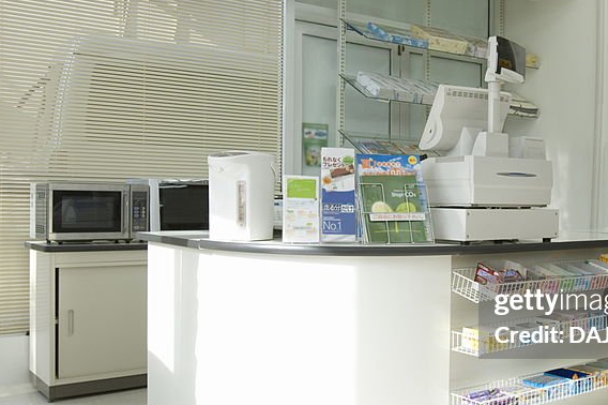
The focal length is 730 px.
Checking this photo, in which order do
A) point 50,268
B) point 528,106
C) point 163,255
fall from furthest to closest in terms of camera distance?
point 528,106 → point 50,268 → point 163,255

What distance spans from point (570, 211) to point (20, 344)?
15.7 ft

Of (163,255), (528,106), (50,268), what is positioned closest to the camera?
(163,255)

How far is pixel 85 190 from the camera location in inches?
191

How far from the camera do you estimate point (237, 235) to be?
129 inches

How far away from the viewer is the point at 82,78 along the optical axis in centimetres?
538

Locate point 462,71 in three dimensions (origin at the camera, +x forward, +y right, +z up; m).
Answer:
(7.29, 1.62, 1.34)

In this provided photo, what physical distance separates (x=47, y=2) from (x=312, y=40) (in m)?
2.16

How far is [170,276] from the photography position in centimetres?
371

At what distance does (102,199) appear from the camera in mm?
4914

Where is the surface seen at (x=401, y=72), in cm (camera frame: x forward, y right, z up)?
(677, 93, 123)

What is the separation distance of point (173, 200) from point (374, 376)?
8.00ft

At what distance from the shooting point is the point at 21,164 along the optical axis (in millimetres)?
5213

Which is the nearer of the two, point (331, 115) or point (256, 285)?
point (256, 285)

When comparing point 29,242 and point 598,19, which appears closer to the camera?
point 29,242

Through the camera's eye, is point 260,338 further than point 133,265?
No

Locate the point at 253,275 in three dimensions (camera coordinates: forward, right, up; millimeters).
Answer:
(3127, -212, -312)

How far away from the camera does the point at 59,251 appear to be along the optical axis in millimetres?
4660

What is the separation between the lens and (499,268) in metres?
3.27

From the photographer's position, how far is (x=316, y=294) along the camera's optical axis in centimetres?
298

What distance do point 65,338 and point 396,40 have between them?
143 inches

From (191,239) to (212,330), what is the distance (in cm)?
43

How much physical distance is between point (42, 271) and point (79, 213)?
1.39 ft
